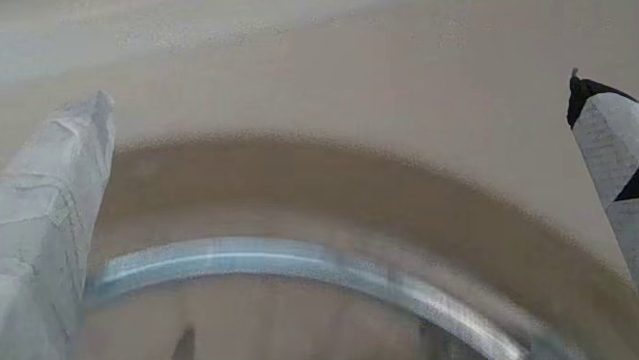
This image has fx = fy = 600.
1. If I'm looking through this camera, how far away is the point at (570, 44)?
A) 660 millimetres B) 240 millimetres C) 398 millimetres D) 144 millimetres
B)
2. Quick one: the point at (575, 29) nearer the lens than the brown flange at (351, 173)?
A) No B) Yes
A)
3. At what distance from the camera does the point at (514, 118) appear?
A) 132 millimetres B) 222 millimetres
B)
4. Compared to the point at (402, 268), how much farther from the lens is the point at (105, 67)?
A) 43 millimetres B) 21 millimetres C) 91 millimetres D) 10 millimetres
A)
5. Depth to the point at (409, 276), please.
A) 185 millimetres B) 84 millimetres
A)
6. How far away from the viewer does the point at (402, 325) sit?
A) 86 millimetres B) 40 millimetres C) 188 millimetres
C)
